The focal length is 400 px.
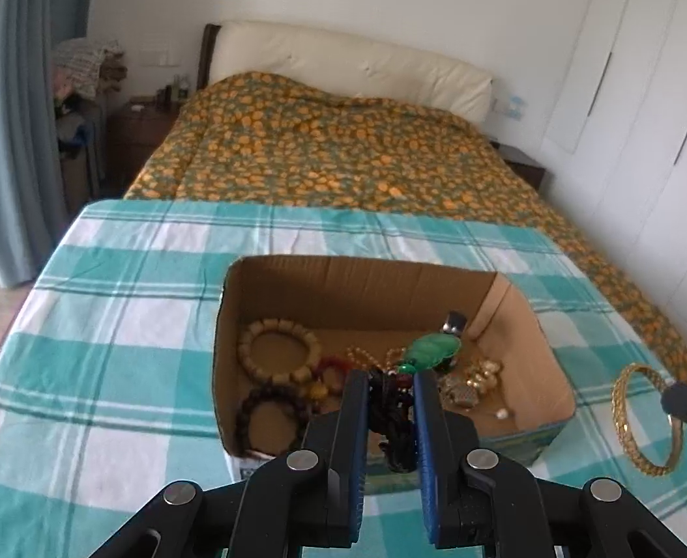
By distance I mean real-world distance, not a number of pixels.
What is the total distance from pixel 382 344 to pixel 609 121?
8.067 ft

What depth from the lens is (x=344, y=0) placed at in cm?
188.6

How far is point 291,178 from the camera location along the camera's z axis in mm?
1459

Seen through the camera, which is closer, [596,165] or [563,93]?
[596,165]

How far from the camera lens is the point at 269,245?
0.556 m

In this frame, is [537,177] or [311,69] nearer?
[311,69]

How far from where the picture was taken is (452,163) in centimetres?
191.7

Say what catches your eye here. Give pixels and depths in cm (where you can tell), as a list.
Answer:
- teal-and-white checked cloth (98, 370): 33.5 cm
- cardboard box (515, 304): 40.1 cm
- glossy green oval pendant (430, 352)

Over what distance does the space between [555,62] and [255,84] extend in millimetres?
2034

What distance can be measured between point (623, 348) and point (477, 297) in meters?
0.288

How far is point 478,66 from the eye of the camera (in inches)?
87.82

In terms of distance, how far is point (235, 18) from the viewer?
1863 mm

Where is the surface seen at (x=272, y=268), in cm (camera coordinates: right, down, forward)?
(-6.7, -1.0, 37.8)

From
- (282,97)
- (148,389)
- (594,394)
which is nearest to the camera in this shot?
(148,389)

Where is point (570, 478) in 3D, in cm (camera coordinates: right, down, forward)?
(22.0, 20.2, 31.8)

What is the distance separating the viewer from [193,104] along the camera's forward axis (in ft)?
5.902

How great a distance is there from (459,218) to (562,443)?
1.161m

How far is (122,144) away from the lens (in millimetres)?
1962
